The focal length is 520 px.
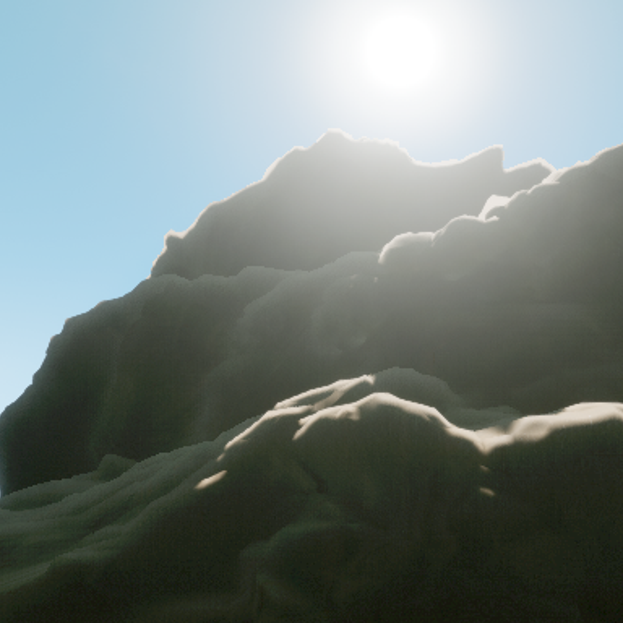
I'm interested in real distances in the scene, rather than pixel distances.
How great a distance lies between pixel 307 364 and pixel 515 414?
11.4 m

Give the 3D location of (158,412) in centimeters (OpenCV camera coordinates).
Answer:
(-820, 548, 2716)

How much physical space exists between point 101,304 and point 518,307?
77.5 feet

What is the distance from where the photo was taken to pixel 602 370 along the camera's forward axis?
1355cm

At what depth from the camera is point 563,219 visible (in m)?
19.8

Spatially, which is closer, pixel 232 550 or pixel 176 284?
pixel 232 550

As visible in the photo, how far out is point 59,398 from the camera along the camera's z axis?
30.1 m

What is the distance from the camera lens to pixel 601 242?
64.2 feet

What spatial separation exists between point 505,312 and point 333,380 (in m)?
6.86

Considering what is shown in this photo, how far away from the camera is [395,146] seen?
2133 inches

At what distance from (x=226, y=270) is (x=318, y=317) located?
99.0 feet

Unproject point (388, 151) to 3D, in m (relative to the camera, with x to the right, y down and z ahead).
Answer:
(7.58, -15.46, 53.88)

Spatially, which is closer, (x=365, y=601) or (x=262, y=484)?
(x=365, y=601)

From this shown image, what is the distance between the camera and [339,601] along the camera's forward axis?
7298 mm

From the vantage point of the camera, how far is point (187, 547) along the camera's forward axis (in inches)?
376

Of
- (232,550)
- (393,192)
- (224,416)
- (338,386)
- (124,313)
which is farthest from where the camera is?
(393,192)

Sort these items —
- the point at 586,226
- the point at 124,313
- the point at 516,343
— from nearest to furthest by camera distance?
the point at 516,343, the point at 586,226, the point at 124,313

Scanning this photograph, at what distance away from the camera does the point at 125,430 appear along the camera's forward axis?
27.1 meters

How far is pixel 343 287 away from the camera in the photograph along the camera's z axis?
20.2 m

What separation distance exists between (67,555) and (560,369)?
1286cm

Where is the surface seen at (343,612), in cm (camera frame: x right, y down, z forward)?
(47, 452, 729)

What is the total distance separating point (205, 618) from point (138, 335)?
22205 mm
